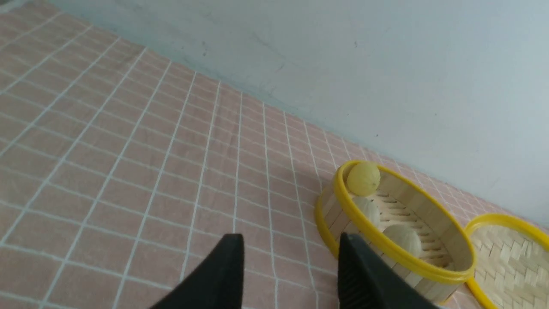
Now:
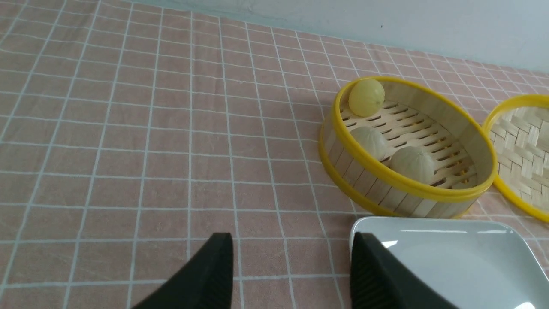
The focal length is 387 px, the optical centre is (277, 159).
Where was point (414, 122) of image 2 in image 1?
[402, 213]
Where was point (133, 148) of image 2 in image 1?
[150, 165]
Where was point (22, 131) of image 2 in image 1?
[54, 123]
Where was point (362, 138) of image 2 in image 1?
[360, 205]
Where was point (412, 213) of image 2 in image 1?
hidden
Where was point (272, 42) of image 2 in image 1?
[283, 121]
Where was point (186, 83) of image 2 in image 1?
[206, 129]
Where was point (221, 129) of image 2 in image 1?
[230, 173]
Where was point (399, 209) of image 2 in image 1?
hidden
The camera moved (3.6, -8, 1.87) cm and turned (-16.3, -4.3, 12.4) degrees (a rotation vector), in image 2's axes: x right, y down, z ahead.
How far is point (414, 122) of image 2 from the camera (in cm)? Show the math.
In image 1: (402, 213)
Lens distortion: small
Without the rotation = (402, 213) rotated by (16.3, 4.3, -12.4) degrees = (433, 70)
Disparity in y = 70 - 122 = -52 px
Pixels from centre = 70 - 159 = -89 px
Depth = (focal length * move down - pixels from centre * move ahead) / disparity = (387 * (-8) - (-89) * 1.87) / (-52) = (-3096 - (-166.43)) / (-52) = -2929.57 / (-52) = 56.3 cm
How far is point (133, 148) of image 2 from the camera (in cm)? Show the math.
In image 1: (150, 165)
Lens distortion: small
Without the rotation = (150, 165) rotated by (16.3, 4.3, -12.4) degrees = (171, 79)
Disparity in y = 79 - 148 = -69 px
Pixels from centre = 79 - 159 = -80 px
Depth = (focal length * move down - pixels from centre * move ahead) / disparity = (387 * (-8) - (-80) * 1.87) / (-69) = (-3096 - (-149.6)) / (-69) = -2946.4 / (-69) = 42.7 cm
